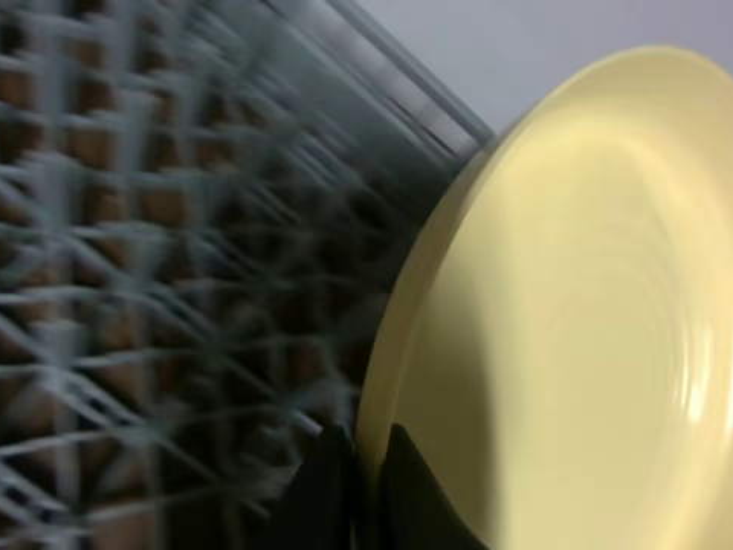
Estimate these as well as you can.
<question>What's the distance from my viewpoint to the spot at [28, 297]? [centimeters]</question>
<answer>24.5</answer>
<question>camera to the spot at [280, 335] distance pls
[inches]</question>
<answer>12.1</answer>
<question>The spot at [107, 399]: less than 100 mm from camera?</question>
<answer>No.</answer>
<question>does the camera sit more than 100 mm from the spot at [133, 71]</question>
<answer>Yes.</answer>
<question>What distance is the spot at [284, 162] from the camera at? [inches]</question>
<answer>13.8</answer>
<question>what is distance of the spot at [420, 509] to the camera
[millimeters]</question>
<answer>62</answer>
